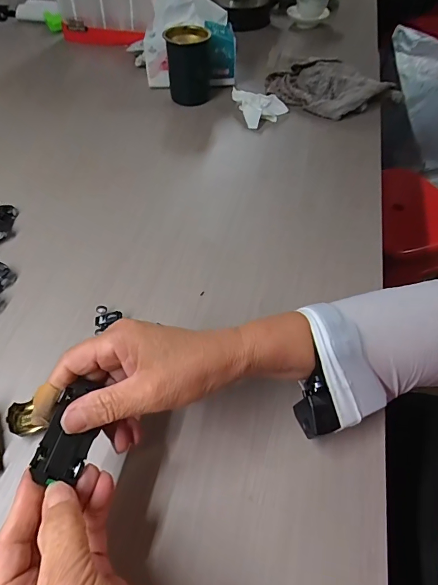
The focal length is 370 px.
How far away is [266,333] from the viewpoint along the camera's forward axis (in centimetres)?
27.8

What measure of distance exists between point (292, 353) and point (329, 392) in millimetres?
43

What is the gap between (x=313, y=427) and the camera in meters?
0.29

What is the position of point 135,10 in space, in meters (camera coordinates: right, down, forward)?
(-0.174, -0.587, 0.778)

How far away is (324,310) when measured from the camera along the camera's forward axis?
30.3 cm

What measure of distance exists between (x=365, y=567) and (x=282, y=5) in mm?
1064

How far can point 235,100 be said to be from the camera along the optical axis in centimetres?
63.5

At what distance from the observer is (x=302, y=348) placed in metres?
0.28

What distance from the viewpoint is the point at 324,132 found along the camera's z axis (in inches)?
24.13

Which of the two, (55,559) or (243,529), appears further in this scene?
(243,529)

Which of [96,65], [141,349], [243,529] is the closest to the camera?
[141,349]

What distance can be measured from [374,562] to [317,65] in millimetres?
675

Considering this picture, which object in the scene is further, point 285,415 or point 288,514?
point 285,415

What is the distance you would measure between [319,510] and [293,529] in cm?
2.5

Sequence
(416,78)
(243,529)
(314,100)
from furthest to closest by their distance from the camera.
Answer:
(416,78) > (314,100) > (243,529)

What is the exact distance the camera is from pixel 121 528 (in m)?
0.27

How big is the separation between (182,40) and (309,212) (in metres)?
0.40

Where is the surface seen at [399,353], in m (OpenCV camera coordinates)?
(0.147, 0.050, 0.303)

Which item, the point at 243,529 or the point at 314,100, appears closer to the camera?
the point at 243,529

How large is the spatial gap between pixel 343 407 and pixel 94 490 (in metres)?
0.19

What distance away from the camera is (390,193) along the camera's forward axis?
886 mm

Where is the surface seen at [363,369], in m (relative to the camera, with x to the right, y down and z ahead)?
(0.113, 0.060, 0.291)

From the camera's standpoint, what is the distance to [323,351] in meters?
0.28
